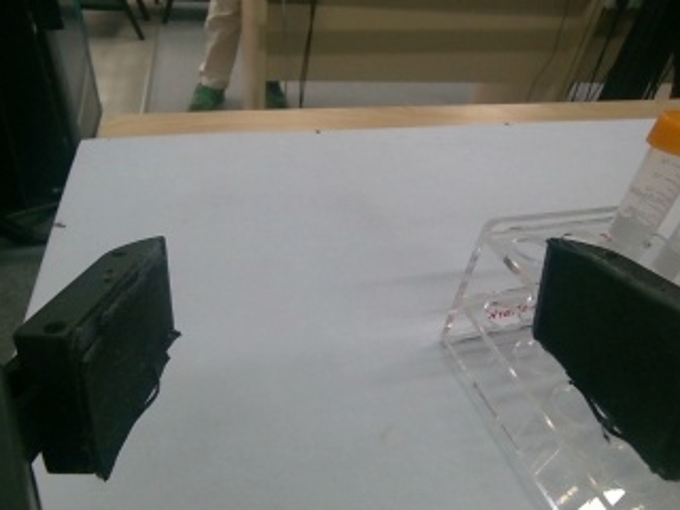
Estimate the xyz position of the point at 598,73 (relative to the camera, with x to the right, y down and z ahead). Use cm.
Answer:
(94.4, -66.8, 175.8)

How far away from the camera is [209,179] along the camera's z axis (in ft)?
1.083

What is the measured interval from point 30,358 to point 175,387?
0.461 ft

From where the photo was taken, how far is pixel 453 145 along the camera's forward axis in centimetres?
42.4

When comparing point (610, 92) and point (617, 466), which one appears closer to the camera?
point (617, 466)

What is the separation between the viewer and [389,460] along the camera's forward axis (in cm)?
18.2

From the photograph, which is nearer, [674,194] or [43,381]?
[43,381]

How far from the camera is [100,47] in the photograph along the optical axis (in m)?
2.770

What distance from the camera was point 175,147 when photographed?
0.363 meters

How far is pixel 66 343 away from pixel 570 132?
1.705ft

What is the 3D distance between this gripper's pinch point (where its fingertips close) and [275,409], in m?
0.103

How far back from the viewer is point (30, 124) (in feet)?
3.747

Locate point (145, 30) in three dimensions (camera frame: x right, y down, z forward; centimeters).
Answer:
(-140.1, -161.7, 319.9)

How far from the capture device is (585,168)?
41.6 centimetres

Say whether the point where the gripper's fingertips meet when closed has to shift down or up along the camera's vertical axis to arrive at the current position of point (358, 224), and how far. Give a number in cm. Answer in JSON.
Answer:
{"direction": "up", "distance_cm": 2.7}

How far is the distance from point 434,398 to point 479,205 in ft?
0.596

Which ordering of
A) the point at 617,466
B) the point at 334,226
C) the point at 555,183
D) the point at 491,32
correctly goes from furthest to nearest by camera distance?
the point at 491,32 → the point at 555,183 → the point at 334,226 → the point at 617,466

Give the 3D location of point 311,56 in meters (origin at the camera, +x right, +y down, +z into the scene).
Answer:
(-0.096, -0.656, 1.512)

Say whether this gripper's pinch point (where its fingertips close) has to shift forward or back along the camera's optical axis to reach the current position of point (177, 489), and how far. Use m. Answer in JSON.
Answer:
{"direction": "forward", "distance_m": 0.047}

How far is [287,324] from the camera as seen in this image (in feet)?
0.759

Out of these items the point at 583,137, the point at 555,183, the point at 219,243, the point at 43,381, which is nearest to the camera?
the point at 43,381

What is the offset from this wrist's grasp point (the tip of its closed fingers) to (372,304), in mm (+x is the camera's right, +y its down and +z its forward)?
(15, 20, 136)

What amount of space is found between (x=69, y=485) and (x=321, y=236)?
18.6cm

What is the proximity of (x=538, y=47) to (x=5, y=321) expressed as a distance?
1851 millimetres

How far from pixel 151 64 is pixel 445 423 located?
2916 mm

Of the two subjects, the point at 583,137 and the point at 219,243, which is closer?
the point at 219,243

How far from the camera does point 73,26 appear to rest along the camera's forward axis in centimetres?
141.9
